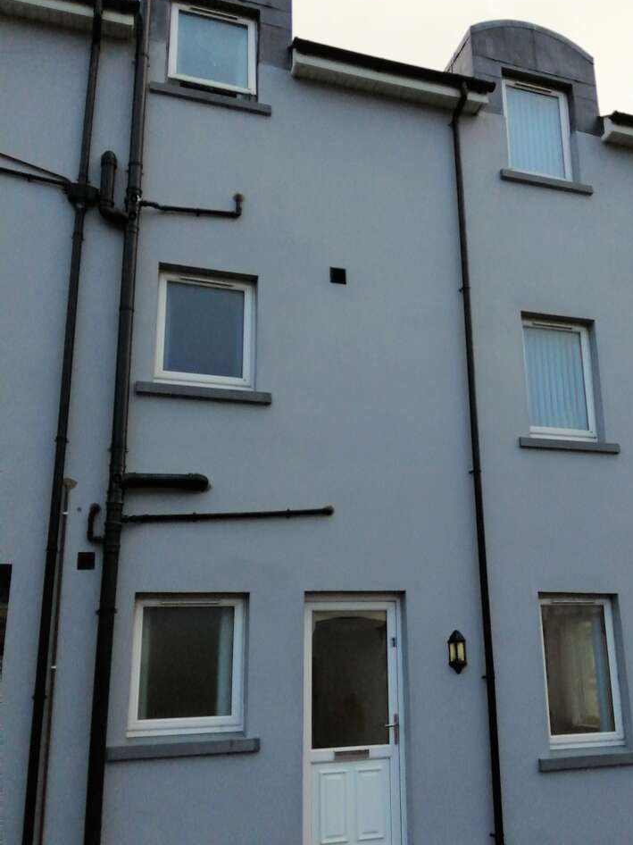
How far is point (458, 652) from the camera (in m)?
7.005
